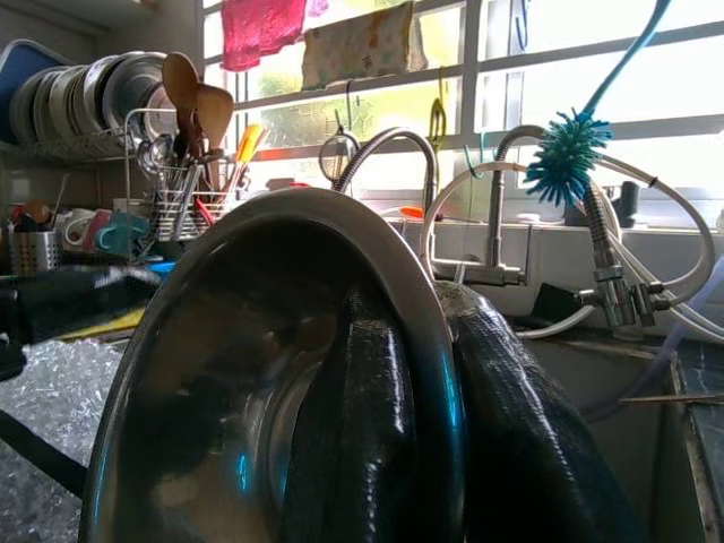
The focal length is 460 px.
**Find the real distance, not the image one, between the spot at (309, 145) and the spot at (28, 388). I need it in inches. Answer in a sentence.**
The segment joining the spot at (309, 145) and the spot at (28, 388) has a length of 25.9 in.

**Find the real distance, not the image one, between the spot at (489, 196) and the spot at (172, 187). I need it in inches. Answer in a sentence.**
The segment joining the spot at (489, 196) and the spot at (172, 187) has a length of 21.4 in.

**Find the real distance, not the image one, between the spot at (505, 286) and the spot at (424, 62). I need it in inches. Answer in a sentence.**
The segment joining the spot at (505, 286) and the spot at (424, 62) has a length of 14.8 in.

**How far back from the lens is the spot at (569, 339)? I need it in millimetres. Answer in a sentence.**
Along the camera's viewing axis, the spot at (569, 339) is 542 mm out.

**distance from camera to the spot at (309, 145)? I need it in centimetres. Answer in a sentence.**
The z-distance from the camera to the spot at (309, 145) is 85.8 cm.

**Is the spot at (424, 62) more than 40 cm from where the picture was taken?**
Yes

